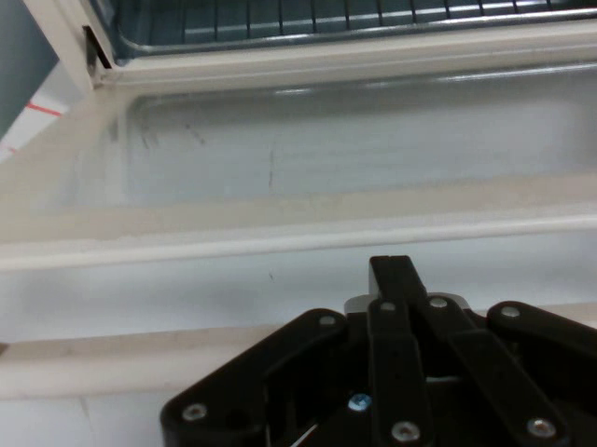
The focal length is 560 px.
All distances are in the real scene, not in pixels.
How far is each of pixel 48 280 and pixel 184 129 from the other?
0.143 m

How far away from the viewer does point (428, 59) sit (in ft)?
1.361

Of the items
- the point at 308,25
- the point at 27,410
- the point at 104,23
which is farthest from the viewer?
the point at 308,25

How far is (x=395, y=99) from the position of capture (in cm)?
42.0

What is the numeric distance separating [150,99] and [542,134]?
0.938 ft

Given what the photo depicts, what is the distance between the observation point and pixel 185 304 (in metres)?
0.370

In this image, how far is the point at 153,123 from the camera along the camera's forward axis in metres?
0.428

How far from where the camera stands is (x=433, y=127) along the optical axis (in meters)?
0.404

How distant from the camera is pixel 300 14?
1.514ft

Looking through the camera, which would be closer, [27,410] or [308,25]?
[27,410]

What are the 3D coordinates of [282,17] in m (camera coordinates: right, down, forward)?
(-0.014, -0.168, 0.462)

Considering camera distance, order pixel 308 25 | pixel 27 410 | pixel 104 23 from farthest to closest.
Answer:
pixel 308 25 → pixel 104 23 → pixel 27 410

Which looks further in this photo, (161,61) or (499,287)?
(161,61)

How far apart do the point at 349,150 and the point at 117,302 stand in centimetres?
18.9

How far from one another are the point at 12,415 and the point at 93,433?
0.178 ft

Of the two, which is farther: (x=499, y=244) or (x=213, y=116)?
(x=213, y=116)

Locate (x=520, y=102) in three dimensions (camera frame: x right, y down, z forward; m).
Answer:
(0.160, -0.087, 0.410)

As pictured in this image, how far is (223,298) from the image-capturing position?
37.0cm

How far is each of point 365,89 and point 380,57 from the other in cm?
2.6

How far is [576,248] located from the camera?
0.364 metres

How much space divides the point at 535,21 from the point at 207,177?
10.62 inches

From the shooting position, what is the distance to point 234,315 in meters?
0.363

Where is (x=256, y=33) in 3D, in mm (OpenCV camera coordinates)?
(-35, -154, 457)
